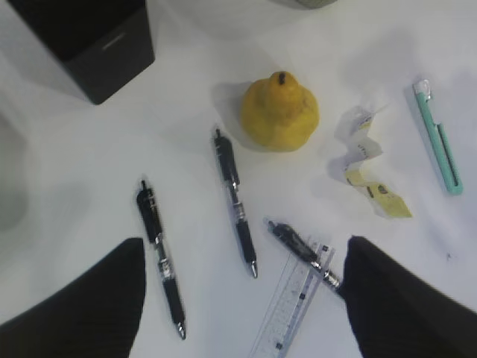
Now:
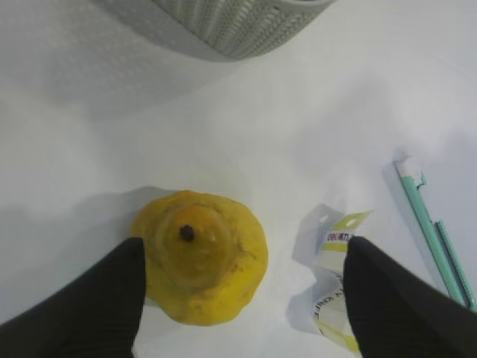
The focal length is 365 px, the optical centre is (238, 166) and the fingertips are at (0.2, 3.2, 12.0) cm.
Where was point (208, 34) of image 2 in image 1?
out of view
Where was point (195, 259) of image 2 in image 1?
[284, 94]
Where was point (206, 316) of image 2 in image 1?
[282, 138]
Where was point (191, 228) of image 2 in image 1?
[284, 75]
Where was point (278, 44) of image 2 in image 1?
out of view
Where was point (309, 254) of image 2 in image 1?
[346, 136]
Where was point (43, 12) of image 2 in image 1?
out of view
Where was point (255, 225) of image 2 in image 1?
[313, 98]
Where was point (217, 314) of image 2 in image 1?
[288, 139]
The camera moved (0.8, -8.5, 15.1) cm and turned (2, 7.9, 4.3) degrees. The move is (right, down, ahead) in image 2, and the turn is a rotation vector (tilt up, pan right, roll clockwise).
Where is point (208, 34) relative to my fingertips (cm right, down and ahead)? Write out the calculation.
Match in image 1: out of view, so can't triangulate
Estimated depth ~ 23.4 cm
Right of the camera = (x - centre x) * depth / focal length = (208 - 238) * 23.4 / 365 = -1.9 cm
Down from the camera = (y - centre y) * depth / focal length = (34 - 166) * 23.4 / 365 = -8.5 cm
Offset = (right, down, depth) - fingertips = (-1.9, -8.5, 23.4) - (0.2, 3.2, 12.0) = (-2.1, -11.7, 11.4) cm
If I closed now, would that point be between the fingertips? no
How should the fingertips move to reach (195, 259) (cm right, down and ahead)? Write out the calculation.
Match in image 1: (284, 94)
Lens distortion: small
Without the rotation = (284, 94) rotated by (-2, -7.9, -4.3) degrees = (228, 106)
Parallax in y = 106 - 259 = -153 px
Pixels from centre = 106 - 166 = -60 px
Depth = (focal length * move down - pixels from centre * move ahead) / parallax = (365 * (-8.5) - (-60) * 15.1) / (-153) = (-3102.5 - (-906)) / (-153) = -2196.5 / (-153) = 14.4 cm
Right of the camera = (x - centre x) * depth / focal length = (195 - 238) * 14.4 / 365 = -1.7 cm
Down from the camera = (y - centre y) * depth / focal length = (259 - 166) * 14.4 / 365 = 3.7 cm
Offset = (right, down, depth) - fingertips = (-1.7, 3.7, 14.4) - (0.2, 3.2, 12.0) = (-1.9, 0.5, 2.4) cm
If I closed now, would that point be between the fingertips? no
